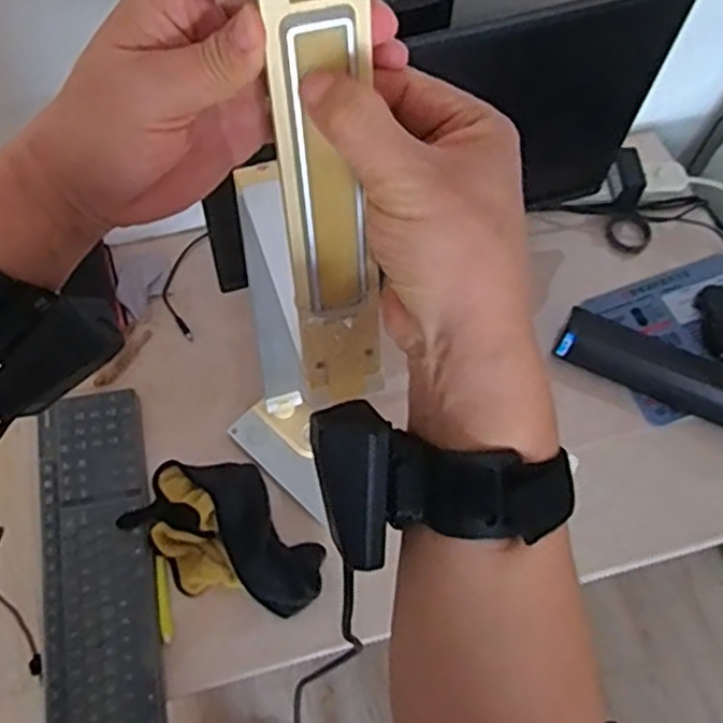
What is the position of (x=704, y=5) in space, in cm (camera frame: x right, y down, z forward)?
(45.0, -47.1, 99.9)

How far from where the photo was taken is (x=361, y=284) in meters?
0.36

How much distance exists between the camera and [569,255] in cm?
114.9

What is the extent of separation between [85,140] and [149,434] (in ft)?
2.21

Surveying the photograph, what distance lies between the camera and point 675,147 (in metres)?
1.22

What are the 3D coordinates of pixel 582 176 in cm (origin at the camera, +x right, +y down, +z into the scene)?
(28.5, -24.1, 97.1)

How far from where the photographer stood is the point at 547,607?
0.30 meters

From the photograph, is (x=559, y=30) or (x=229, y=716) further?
(x=229, y=716)

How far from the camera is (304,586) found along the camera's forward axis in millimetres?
828

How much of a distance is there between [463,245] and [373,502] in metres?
0.12

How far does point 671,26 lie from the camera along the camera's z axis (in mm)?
790

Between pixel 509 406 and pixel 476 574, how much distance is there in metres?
0.07

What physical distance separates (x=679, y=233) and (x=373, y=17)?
96.5 centimetres

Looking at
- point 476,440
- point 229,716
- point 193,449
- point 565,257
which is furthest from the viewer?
point 229,716

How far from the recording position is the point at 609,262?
111.5 centimetres

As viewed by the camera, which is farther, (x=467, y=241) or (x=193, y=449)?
(x=193, y=449)

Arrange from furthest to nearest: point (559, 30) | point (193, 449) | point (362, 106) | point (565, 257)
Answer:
point (565, 257), point (193, 449), point (559, 30), point (362, 106)

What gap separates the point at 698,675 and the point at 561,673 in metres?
1.47

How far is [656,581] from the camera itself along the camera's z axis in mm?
1694

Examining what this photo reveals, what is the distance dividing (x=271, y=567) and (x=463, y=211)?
0.64 metres

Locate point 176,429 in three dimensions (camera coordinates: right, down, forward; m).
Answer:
(-0.240, 0.087, 0.930)

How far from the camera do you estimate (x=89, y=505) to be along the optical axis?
0.85 metres

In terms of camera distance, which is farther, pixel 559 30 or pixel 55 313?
pixel 559 30
